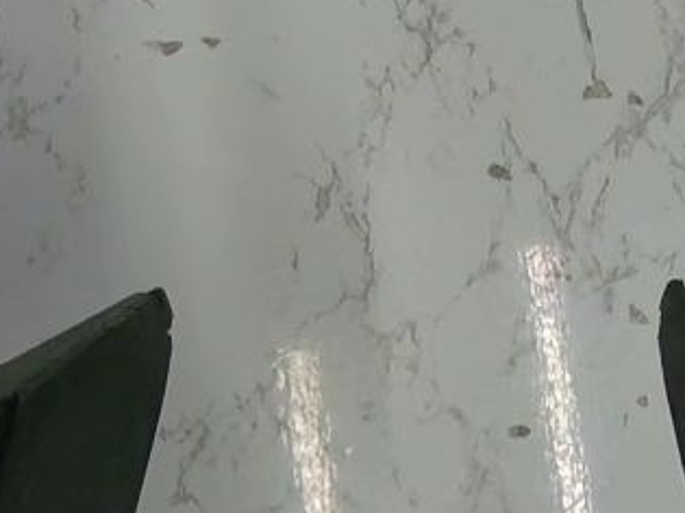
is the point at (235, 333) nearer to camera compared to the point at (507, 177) yes
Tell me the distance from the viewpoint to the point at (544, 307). 31.7cm
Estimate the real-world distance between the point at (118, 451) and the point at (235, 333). 13.5cm
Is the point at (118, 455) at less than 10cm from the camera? no
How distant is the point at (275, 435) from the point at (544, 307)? 11.3cm
